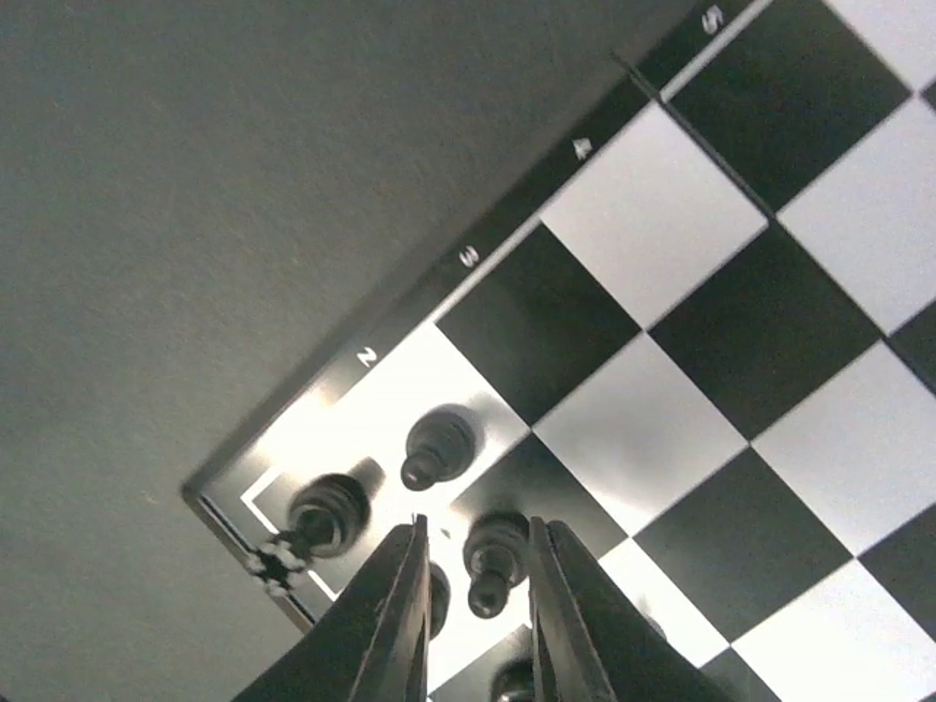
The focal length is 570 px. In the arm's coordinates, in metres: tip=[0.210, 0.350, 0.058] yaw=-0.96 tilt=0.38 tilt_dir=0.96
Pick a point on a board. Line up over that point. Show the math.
Board: at (677, 335)
Spot straight below the gripper: (497, 489)
Error right in the picture: about 0.038 m
Error up in the picture: about 0.035 m
Picture right, in the arm's axes = (cos(yaw), sin(yaw)) = (cos(-0.96), sin(-0.96)) = (0.574, -0.819)
Picture up, in the arm's axes = (-sin(yaw), cos(yaw)) = (0.819, 0.574)
Move = error right * picture right + error up * picture up = 0.038 * (0.574, -0.819) + 0.035 * (0.819, 0.574) = (0.050, -0.011) m
Goal = tip + move = (0.210, 0.350) + (0.050, -0.011) = (0.260, 0.339) m
Distance to move = sqrt(0.050^2 + (-0.011)^2) = 0.051 m
Lined up before moving (within 0.02 m)? 0.051 >= 0.02, so no
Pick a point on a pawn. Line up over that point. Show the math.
Pawn: at (440, 442)
Spot straight below the gripper: (497, 489)
Error right in the picture: about -0.010 m
Error up in the picture: about 0.013 m
Picture right, in the arm's axes = (cos(yaw), sin(yaw)) = (cos(-0.96), sin(-0.96)) = (0.574, -0.819)
Picture up, in the arm's axes = (-sin(yaw), cos(yaw)) = (0.819, 0.574)
Move = error right * picture right + error up * picture up = -0.010 * (0.574, -0.819) + 0.013 * (0.819, 0.574) = (0.005, 0.016) m
Goal = tip + move = (0.210, 0.350) + (0.005, 0.016) = (0.215, 0.366) m
Distance to move = sqrt(0.005^2 + 0.016^2) = 0.017 m
Lined up before moving (within 0.02 m)? 0.017 < 0.02, so yes
